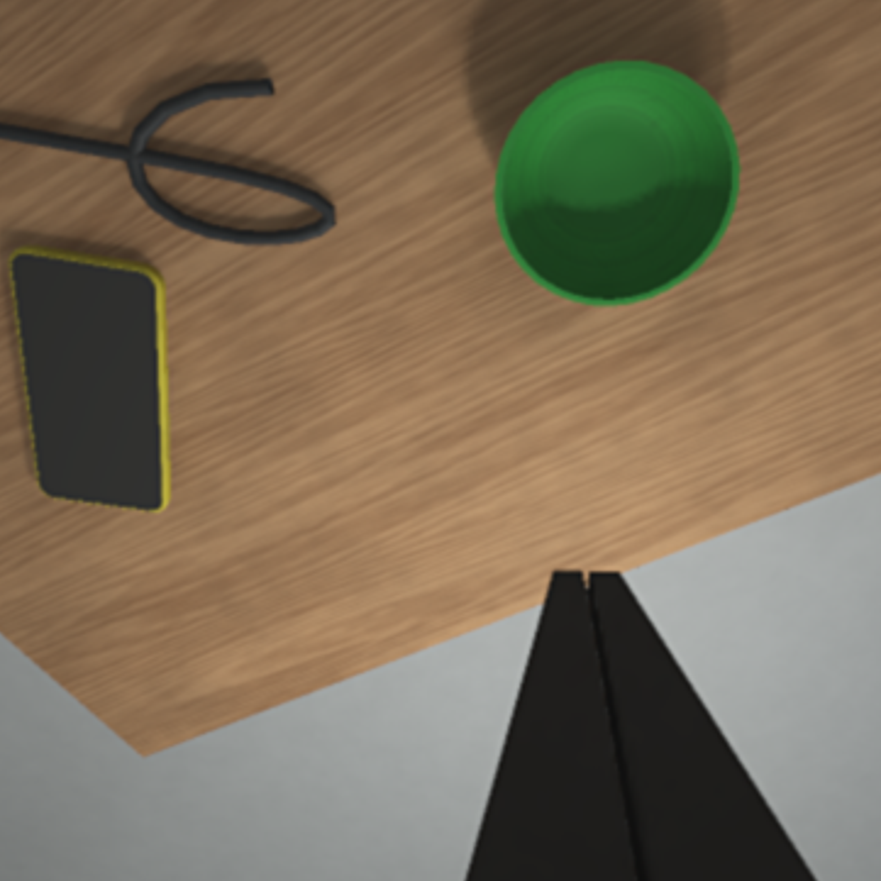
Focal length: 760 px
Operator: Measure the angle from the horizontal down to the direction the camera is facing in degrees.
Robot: around 57°
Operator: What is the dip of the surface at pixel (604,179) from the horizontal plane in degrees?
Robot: around 0°
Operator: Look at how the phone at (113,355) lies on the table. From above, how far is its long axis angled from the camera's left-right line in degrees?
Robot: around 82°
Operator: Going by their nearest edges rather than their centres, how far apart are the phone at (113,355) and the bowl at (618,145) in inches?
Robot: around 6.3 in
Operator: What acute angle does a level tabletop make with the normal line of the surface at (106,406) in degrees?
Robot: around 90°
